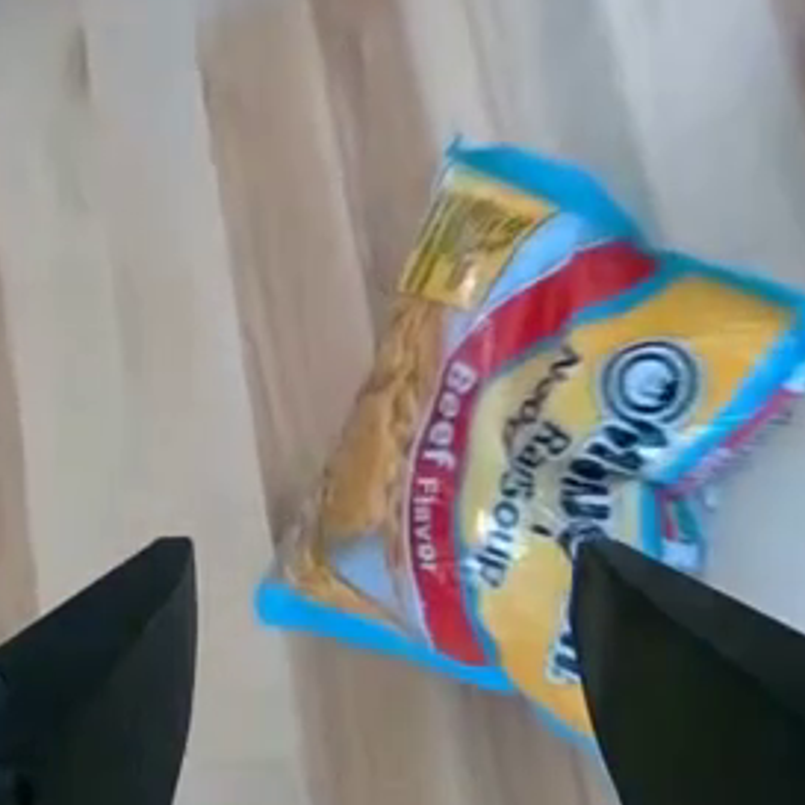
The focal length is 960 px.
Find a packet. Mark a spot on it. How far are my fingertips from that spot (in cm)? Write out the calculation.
Where the fingertips would meet: pixel (395, 582), depth ≈ 10.9 cm
Packet: pixel (555, 514), depth ≈ 21.9 cm
Ahead = object depth − fingertip depth = 21.9 − 10.9 = 11.0 cm
Right of the fingertips ≈ 4.8 cm
Down from the fingertips ≈ 0.3 cm
Distance = √(ahead² + right² + down²) = √(11.0² + 4.8² + 0.3²) = 12.0 cm
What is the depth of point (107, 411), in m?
0.322
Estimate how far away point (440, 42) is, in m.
0.302
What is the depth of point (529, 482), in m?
0.222
